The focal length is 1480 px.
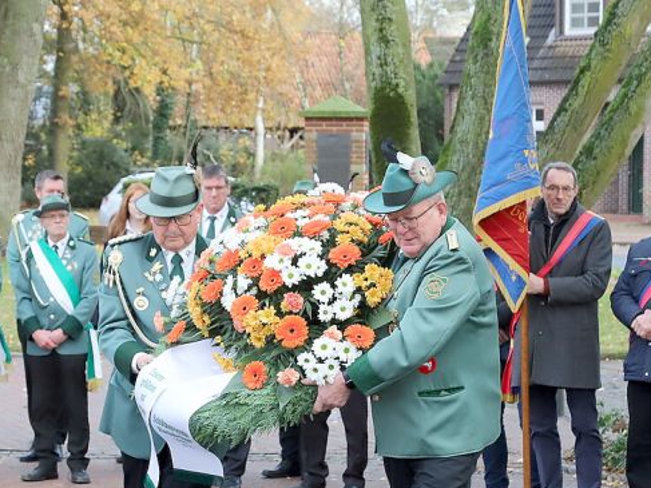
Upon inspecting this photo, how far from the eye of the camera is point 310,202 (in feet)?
20.5

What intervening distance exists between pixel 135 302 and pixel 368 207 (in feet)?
3.98

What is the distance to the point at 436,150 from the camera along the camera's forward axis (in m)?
47.7

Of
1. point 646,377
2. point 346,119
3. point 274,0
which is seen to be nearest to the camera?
point 646,377

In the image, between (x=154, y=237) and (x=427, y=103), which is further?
(x=427, y=103)

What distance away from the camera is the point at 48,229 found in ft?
33.4

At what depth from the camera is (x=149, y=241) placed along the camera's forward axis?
660 centimetres

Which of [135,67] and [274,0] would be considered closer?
[274,0]

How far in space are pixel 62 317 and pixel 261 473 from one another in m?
1.82

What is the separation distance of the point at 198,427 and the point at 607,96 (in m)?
7.24

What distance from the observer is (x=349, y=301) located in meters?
5.82

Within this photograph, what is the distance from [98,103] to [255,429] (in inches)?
1545

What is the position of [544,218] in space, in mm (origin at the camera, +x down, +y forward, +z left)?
(-148, 8803, -1282)

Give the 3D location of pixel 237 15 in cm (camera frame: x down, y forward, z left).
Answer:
(-541, 3513, 209)

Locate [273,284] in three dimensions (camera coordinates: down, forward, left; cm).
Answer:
(16, 576, 20)

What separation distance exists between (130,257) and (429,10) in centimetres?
5499

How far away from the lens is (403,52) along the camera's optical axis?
13081 mm

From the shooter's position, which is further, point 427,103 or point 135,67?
point 427,103

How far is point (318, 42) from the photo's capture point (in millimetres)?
61007

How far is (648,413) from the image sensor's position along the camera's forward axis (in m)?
8.47

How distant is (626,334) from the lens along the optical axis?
18.5 m

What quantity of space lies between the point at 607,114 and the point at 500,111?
3.66 meters

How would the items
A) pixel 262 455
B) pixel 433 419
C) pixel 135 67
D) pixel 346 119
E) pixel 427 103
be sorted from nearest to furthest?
1. pixel 433 419
2. pixel 262 455
3. pixel 346 119
4. pixel 135 67
5. pixel 427 103
